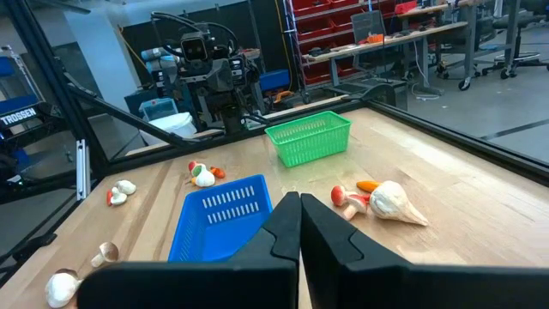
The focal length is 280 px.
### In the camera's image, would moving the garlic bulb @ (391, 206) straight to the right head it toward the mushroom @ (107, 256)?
no

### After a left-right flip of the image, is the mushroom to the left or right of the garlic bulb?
right

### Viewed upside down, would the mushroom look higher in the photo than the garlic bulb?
yes

